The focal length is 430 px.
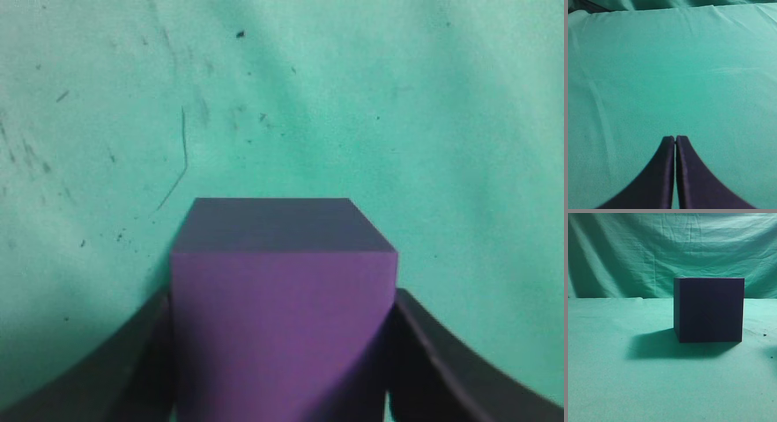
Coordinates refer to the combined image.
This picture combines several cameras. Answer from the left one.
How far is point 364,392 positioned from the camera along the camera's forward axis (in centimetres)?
10.9

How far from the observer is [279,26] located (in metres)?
0.142

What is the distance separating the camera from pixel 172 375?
0.105 metres

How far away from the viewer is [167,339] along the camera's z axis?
100 millimetres

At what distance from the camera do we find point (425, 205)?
0.530ft

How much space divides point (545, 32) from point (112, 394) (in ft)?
0.549

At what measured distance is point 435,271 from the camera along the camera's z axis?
16.8 cm

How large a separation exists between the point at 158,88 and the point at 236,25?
3.3cm

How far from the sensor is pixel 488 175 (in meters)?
0.161

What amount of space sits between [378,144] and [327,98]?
0.97 inches

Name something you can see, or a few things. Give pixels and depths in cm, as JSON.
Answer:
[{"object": "cube block", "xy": [282, 307], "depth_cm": 10.2}, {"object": "cloth", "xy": [397, 131], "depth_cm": 15.4}]

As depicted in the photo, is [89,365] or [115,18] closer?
[89,365]

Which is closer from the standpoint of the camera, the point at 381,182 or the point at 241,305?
the point at 241,305

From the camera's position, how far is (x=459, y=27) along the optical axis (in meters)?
0.147

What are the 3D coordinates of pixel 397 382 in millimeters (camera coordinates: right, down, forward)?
(27, 45, 104)

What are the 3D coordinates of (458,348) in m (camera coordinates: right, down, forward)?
(0.035, 0.031, 0.087)

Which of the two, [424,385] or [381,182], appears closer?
[424,385]
